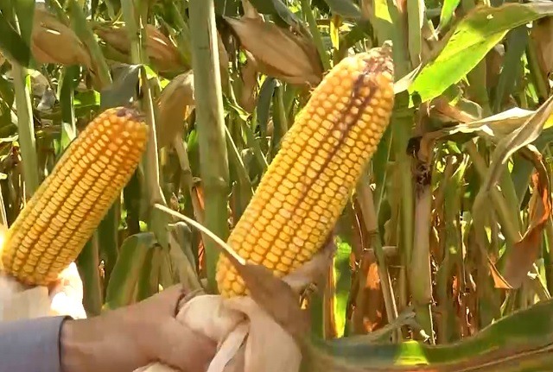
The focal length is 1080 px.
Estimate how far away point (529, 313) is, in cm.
107.5
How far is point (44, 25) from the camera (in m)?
1.689
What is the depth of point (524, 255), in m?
1.307
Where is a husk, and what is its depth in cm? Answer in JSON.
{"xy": [279, 51], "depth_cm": 151.6}
